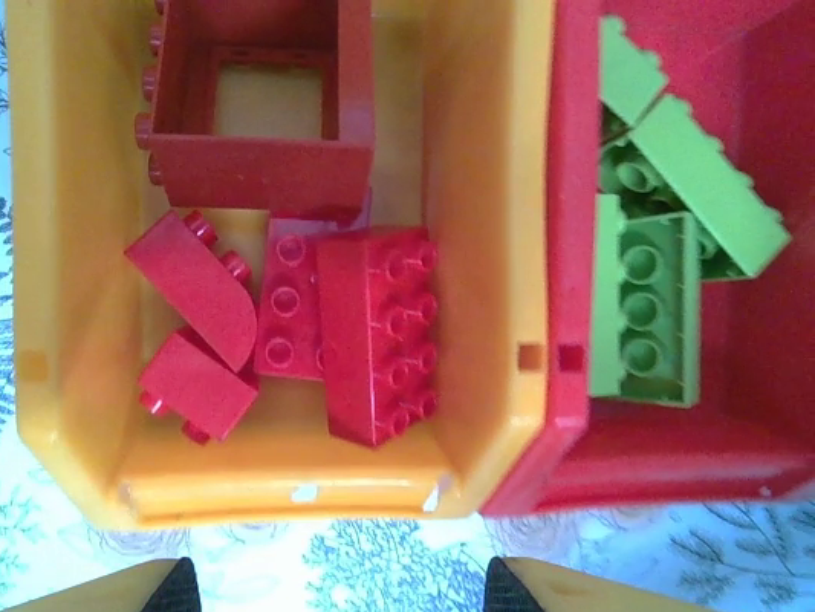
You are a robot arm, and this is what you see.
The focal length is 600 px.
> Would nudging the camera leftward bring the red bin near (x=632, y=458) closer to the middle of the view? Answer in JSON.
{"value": "no"}
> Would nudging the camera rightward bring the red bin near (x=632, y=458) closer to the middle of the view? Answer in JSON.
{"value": "yes"}
